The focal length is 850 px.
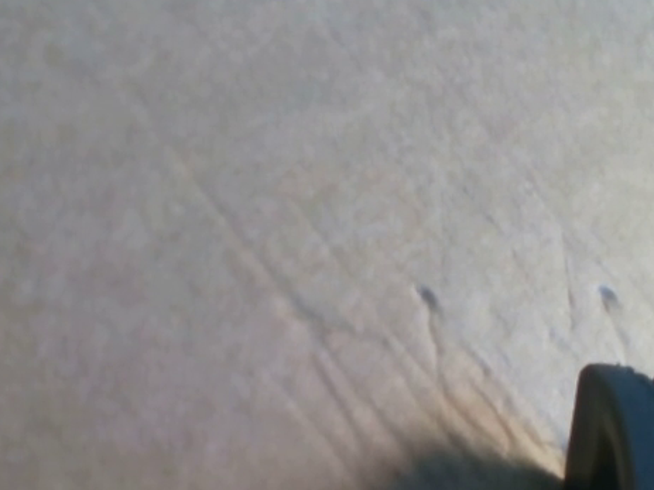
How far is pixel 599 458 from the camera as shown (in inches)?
4.06

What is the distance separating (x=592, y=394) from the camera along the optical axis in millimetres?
111

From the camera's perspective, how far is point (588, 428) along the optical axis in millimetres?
110

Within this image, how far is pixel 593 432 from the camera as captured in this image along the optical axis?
0.107 metres

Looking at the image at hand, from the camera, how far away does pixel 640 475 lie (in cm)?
8.7
